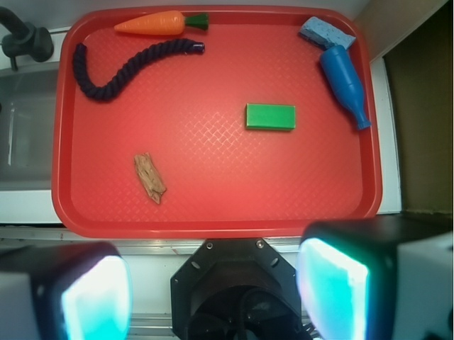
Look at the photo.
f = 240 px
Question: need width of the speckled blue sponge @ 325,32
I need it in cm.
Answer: Roughly 2.9cm.

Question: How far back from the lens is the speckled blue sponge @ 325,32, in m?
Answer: Roughly 0.295m.

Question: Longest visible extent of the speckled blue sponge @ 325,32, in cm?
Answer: Roughly 6.6cm.

